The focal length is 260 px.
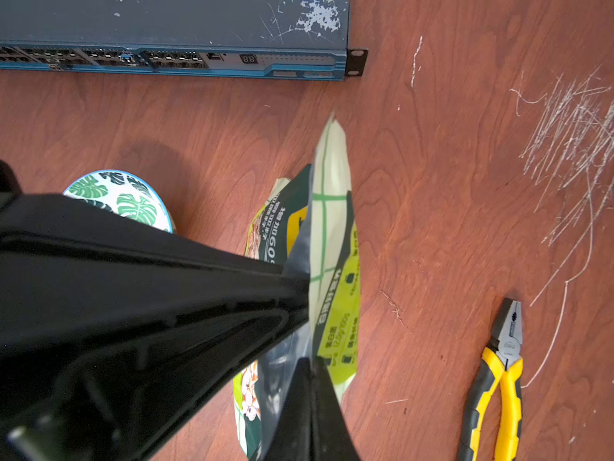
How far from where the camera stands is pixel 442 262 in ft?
0.891

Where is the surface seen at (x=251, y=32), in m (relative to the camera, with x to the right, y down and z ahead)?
(-0.053, -0.178, 0.248)

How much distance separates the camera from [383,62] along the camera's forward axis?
0.286m

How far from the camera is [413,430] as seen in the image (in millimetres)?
276

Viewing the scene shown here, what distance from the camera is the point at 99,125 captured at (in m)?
0.308

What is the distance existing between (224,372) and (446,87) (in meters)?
0.325

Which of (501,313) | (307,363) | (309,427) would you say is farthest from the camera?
(501,313)

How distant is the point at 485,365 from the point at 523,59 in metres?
0.306

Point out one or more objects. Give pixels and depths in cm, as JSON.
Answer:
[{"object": "small white leaf-print ceramic bowl", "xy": [125, 199], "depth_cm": 27.5}]

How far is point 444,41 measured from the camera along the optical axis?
27.7 centimetres

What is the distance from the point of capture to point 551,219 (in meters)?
0.272

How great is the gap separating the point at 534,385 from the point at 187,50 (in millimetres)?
492

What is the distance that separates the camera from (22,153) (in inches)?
12.46

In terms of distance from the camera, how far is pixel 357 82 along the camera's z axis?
289 millimetres

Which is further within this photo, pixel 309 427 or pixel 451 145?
pixel 451 145

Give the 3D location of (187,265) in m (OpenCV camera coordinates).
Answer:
(-0.031, 0.009, 0.069)

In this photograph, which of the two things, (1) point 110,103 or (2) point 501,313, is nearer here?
(2) point 501,313

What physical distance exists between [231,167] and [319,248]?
234mm
